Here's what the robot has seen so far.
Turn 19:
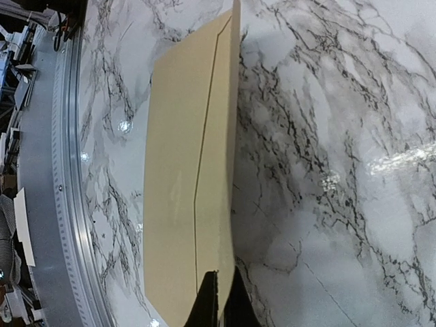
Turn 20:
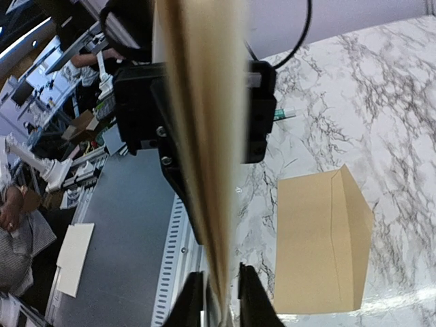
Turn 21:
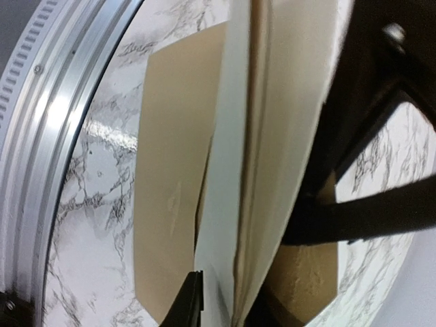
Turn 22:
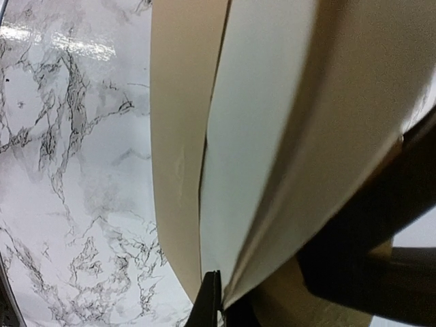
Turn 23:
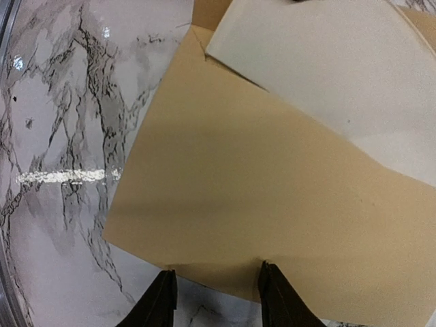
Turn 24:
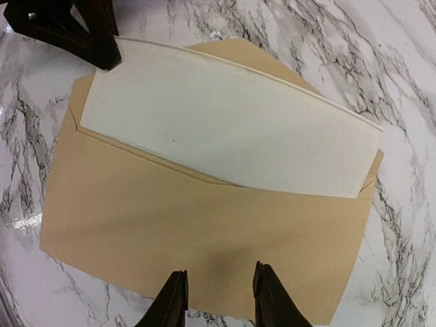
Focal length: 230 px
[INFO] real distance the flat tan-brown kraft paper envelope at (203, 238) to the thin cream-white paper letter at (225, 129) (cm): 6.4
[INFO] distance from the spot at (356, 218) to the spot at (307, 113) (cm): 7.7
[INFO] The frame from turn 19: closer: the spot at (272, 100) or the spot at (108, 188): spot at (272, 100)
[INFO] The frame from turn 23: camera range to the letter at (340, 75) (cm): 9.7
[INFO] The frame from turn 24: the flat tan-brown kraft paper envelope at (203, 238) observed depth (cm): 13.3
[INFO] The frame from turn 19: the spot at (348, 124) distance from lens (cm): 11.3
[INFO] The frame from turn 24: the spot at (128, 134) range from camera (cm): 13.8
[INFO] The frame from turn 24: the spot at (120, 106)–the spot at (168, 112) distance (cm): 3.3
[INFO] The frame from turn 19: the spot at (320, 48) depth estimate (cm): 12.2
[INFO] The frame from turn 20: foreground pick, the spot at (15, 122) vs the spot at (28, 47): spot at (15, 122)
